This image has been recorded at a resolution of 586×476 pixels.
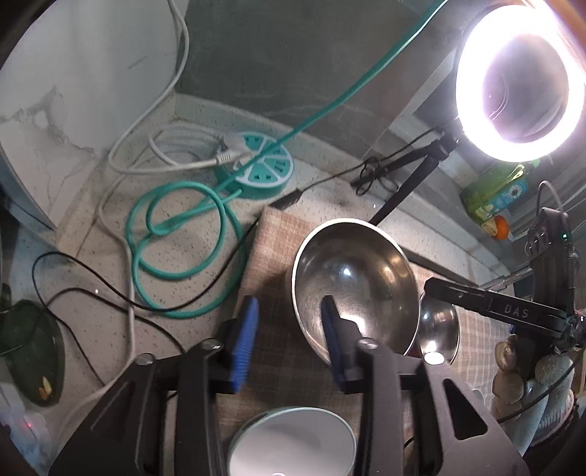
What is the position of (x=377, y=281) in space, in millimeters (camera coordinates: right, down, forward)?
(94, 40, 225)

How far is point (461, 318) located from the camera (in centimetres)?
33.0

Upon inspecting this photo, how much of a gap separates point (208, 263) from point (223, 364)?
176 millimetres

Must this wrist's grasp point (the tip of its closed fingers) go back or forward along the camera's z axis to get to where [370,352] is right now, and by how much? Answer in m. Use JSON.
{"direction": "back", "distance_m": 0.060}

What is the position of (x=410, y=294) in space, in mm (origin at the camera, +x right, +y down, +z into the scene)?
(129, 54, 211)

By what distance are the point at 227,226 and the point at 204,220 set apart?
31 millimetres

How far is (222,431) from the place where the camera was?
5.84 inches

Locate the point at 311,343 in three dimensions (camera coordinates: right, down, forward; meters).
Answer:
(0.016, 0.073, 0.152)

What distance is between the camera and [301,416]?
0.468 ft

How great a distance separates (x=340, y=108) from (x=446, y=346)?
0.381m

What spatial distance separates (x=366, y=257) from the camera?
0.226m

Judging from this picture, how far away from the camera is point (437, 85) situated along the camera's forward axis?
0.968ft

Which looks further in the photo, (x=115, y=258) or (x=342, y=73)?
(x=342, y=73)

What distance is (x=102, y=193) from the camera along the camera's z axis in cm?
20.8

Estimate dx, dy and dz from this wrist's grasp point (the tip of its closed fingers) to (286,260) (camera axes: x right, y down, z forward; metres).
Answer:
(-0.002, -0.016, 0.120)

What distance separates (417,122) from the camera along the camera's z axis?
0.382 metres

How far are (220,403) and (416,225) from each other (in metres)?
0.479

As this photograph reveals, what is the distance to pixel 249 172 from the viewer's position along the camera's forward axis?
29.1 cm

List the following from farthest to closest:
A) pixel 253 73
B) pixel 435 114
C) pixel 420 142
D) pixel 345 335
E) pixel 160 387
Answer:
pixel 420 142 → pixel 435 114 → pixel 253 73 → pixel 345 335 → pixel 160 387

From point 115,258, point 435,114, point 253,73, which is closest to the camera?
point 115,258

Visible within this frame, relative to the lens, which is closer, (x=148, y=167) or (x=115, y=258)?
(x=115, y=258)

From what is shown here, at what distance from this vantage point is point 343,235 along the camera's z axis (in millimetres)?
217

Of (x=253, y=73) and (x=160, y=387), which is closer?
(x=160, y=387)

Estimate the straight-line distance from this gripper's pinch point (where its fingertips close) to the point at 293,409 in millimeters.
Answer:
90

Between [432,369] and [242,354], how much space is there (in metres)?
0.072

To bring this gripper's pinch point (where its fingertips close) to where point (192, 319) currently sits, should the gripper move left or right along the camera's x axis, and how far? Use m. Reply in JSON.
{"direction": "left", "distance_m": 0.104}

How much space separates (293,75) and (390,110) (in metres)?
0.155
